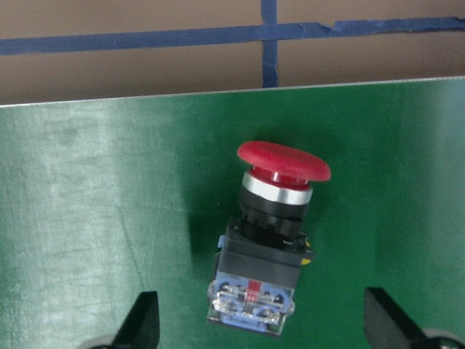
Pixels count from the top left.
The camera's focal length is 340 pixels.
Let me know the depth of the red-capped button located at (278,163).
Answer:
14.5 centimeters.
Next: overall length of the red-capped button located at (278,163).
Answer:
4.3 centimeters.
